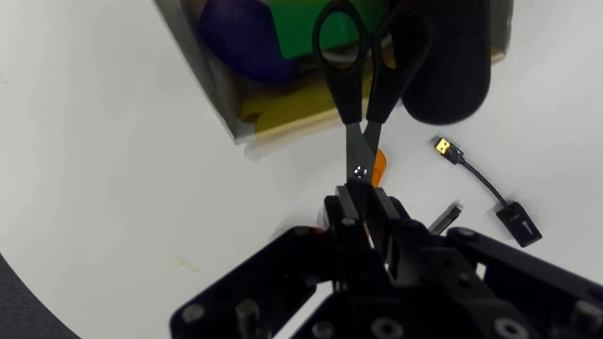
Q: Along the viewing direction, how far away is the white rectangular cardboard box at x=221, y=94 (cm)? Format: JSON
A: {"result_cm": 21.6}
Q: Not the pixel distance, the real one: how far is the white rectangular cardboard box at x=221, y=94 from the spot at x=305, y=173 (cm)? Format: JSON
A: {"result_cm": 15.0}
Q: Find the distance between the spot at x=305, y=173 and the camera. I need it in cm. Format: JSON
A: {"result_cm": 34.3}
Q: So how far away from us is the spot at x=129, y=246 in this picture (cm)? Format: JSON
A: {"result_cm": 38.7}
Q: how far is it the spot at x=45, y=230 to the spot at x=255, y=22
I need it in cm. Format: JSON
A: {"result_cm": 35.2}
